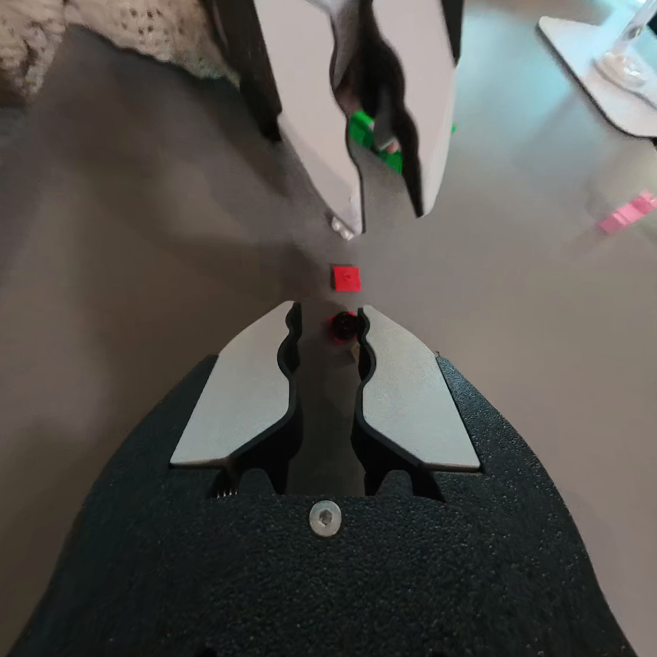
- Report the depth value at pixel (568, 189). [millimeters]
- It's about 257 mm away.
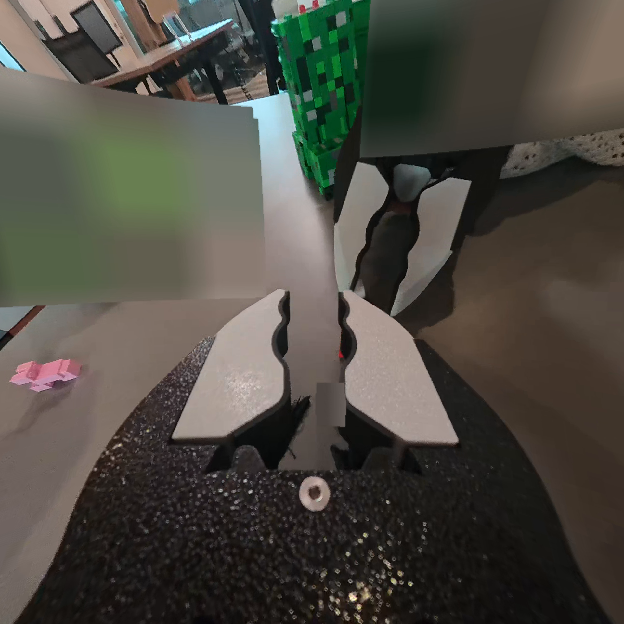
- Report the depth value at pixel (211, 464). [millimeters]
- It's about 58 mm away.
